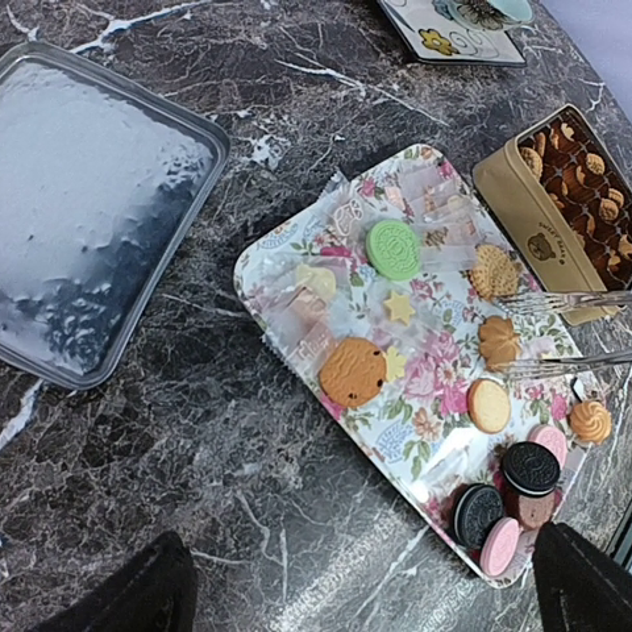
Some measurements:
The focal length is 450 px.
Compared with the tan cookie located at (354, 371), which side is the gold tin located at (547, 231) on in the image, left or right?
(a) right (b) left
(a)
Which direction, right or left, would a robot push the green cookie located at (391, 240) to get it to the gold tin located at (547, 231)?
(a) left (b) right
(b)
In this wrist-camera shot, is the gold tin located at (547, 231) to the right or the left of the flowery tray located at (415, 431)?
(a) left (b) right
(b)
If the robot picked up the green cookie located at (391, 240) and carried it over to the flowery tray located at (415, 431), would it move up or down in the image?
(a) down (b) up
(a)
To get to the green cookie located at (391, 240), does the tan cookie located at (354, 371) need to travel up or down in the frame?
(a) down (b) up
(b)
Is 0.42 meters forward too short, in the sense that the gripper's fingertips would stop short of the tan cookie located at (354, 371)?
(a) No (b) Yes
(a)
